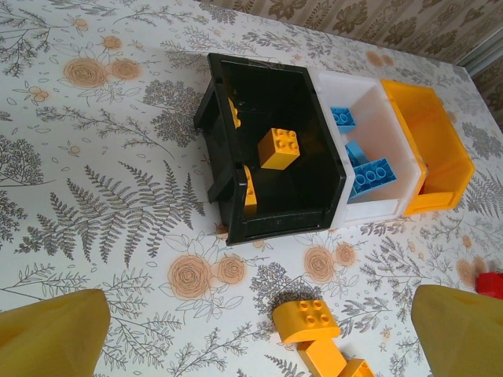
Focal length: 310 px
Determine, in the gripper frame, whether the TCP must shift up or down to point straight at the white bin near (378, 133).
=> down
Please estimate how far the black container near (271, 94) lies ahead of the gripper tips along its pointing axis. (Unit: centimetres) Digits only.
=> 30.8
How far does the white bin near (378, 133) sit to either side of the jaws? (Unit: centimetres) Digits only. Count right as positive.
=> +16.1
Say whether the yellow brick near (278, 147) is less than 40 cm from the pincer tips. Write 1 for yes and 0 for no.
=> 1
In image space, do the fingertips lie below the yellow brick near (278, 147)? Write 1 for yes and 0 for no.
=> 1
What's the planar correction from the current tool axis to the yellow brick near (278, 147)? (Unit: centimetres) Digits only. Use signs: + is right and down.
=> +2.4, +3.3
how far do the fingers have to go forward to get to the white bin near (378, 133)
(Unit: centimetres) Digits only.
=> 32.5
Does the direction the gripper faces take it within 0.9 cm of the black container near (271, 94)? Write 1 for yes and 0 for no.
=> 0
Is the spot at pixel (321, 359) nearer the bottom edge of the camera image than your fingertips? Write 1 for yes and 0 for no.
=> 1
